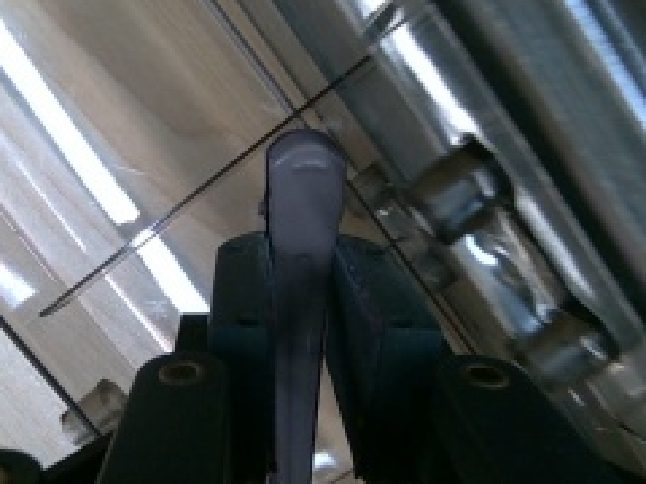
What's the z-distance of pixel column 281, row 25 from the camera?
~15.7 cm

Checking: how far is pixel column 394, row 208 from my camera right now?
~16.6 cm

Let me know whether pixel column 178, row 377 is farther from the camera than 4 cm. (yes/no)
Yes

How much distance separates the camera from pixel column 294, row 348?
~9.6 cm

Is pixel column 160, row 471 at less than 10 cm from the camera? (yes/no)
Yes

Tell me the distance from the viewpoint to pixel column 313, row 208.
~9.0 cm

